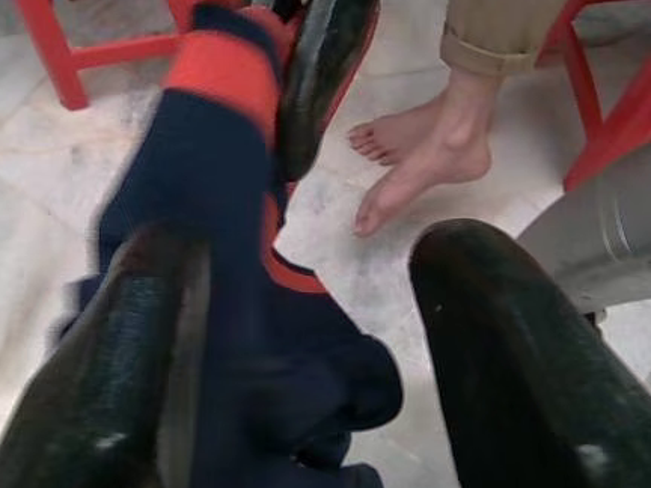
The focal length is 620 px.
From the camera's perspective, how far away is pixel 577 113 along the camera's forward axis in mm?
1056

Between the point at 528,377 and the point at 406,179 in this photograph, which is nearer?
the point at 528,377

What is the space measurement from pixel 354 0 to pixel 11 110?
109.2 centimetres

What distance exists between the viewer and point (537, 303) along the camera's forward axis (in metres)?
0.075

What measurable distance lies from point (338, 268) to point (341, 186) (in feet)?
0.532

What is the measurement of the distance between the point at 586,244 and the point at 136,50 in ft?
2.821

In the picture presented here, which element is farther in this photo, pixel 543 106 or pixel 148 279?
pixel 543 106

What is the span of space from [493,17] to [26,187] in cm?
80.1

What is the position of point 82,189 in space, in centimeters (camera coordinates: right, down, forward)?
(-41.9, -9.5, 101.6)

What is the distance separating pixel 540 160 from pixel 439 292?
3.283 ft

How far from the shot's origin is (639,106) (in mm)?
818

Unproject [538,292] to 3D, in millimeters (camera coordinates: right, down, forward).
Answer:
(26, 6, 77)

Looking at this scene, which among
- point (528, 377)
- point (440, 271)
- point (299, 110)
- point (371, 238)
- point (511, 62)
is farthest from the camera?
point (371, 238)

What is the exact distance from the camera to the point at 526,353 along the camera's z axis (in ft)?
0.230

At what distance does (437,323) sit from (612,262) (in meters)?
0.329

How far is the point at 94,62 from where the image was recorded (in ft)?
3.336

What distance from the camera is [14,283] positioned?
0.955 m

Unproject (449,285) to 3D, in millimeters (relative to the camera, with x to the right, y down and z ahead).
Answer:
(18, 6, 90)

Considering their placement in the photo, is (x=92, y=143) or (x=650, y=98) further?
(x=92, y=143)

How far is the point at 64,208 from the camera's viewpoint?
100.4cm

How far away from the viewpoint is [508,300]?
77 millimetres

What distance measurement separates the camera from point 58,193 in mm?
1015

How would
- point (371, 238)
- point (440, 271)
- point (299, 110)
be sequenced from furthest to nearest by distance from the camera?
1. point (371, 238)
2. point (299, 110)
3. point (440, 271)
